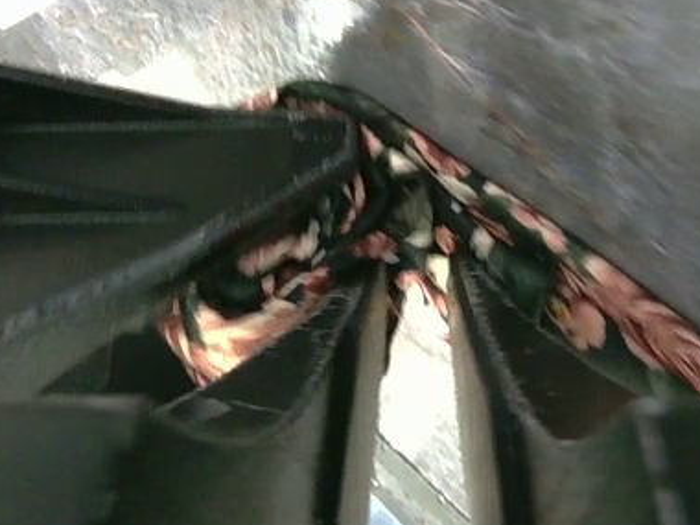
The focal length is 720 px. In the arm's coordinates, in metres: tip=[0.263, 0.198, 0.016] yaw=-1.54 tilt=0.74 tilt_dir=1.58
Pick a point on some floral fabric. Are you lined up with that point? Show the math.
Floral fabric: pixel (415, 207)
Going straight down, the gripper lands at: (424, 264)
Offset right in the image ≈ -0.006 m
Offset up in the image ≈ 0.013 m
Image right, in the arm's axes = (cos(yaw), sin(yaw)) = (cos(-1.54), sin(-1.54)) = (0.031, -1.000)
Image up, in the arm's axes = (-sin(yaw), cos(yaw)) = (1.000, 0.031)
Move = offset right × image right + offset up × image up = -0.006 × (0.031, -1.000) + 0.013 × (1.000, 0.031) = (0.013, 0.006) m
New position = tip + move = (0.263, 0.198) + (0.013, 0.006) = (0.276, 0.204) m
Length of the move = √(0.013² + 0.006²) = 0.014 m
Lined up (within 0.02 m)? 0.014 < 0.02, so yes
